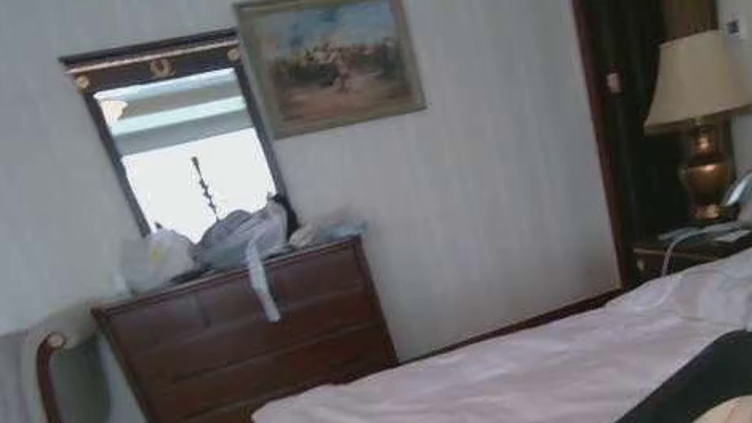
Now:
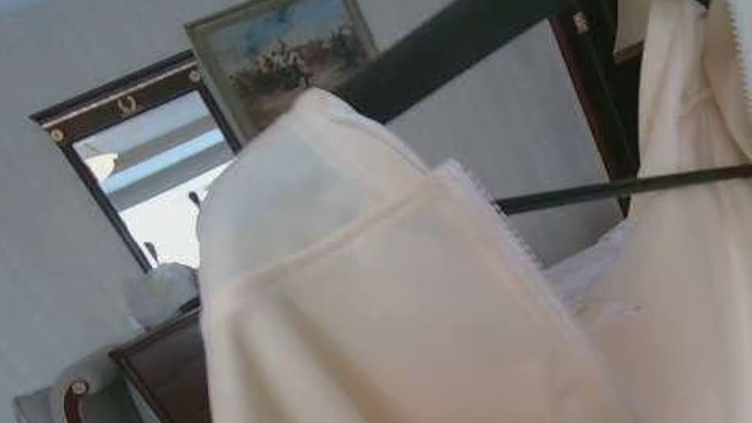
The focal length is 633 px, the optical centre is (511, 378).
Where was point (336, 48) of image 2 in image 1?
[377, 57]
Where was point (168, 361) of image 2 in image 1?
[151, 328]
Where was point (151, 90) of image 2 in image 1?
[187, 58]
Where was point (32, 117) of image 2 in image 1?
[62, 60]
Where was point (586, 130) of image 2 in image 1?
[598, 183]
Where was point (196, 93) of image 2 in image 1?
[230, 70]
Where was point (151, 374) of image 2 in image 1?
[130, 337]
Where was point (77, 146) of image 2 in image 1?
[100, 97]
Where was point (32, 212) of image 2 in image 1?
[38, 152]
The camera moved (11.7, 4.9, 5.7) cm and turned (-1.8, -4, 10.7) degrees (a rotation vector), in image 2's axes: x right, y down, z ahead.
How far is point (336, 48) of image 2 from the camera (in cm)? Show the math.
In image 1: (377, 57)
Lens distortion: small
With the camera's turn undone = (377, 57) rotated by (1.8, 4, -10.7) degrees = (362, 64)
Parallax in x = 362 - 336 = 26 px
Pixels from centre = 362 - 511 = -149 px
Depth = (focal length × move right - pixels from centre × move ahead) / parallax = (633 × 11.7 - (-149) × 5.7) / 26 = (7406.1 - (-849.3)) / 26 = 8255.4 / 26 = 317.5 cm
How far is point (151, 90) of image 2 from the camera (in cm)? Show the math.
In image 1: (187, 58)
Lens distortion: small
With the camera's turn undone = (187, 58) rotated by (1.8, 4, -10.7) degrees = (183, 105)
Parallax in x = 183 - 151 = 32 px
Pixels from centre = 183 - 511 = -328 px
Depth = (focal length × move right - pixels from centre × move ahead) / parallax = (633 × 11.7 - (-328) × 5.7) / 32 = (7406.1 - (-1869.6)) / 32 = 9275.7 / 32 = 289.9 cm
